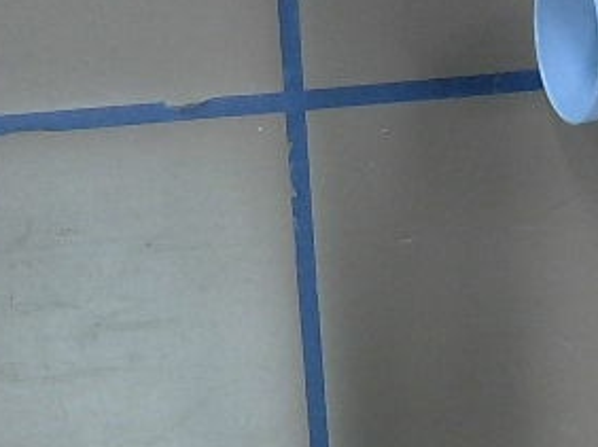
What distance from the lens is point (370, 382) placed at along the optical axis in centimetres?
50.7

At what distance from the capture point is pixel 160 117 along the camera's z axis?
0.49 metres

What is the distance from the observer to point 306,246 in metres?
0.50

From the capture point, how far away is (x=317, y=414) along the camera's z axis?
0.51 metres

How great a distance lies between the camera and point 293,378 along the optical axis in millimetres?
506

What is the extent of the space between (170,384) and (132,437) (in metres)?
0.04

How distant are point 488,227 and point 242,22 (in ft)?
0.52

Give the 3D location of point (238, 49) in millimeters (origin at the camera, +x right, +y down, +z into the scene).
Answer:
(-29, -84, 488)

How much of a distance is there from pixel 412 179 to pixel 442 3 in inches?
3.35

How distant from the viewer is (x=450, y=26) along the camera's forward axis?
1.603 ft

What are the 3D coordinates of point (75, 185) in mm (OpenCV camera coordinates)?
(-111, -19, 494)

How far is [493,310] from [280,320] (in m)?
0.11

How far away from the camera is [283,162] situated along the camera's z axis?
0.49m

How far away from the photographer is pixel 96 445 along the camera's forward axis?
50.9cm

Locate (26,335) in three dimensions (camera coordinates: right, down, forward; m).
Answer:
(-0.139, 0.057, 0.503)

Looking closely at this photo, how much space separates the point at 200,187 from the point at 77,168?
0.06 meters

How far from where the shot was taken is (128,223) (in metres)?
0.50

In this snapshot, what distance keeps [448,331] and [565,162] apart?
0.10 meters
